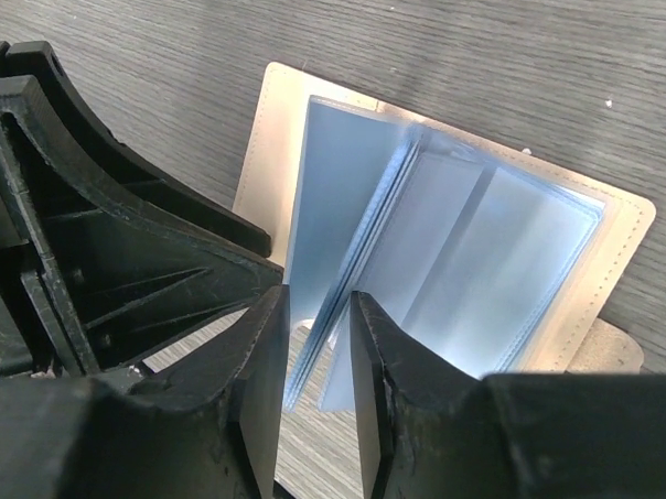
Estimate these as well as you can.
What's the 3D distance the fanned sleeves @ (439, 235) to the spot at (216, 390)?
11.8 cm

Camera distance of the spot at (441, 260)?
17.7 cm

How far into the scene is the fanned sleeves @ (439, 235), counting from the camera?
17.3 cm

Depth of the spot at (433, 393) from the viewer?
7.3 cm

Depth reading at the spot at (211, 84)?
24.1 cm

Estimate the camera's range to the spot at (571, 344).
16.3 cm

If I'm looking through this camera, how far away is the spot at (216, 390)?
7.3 cm

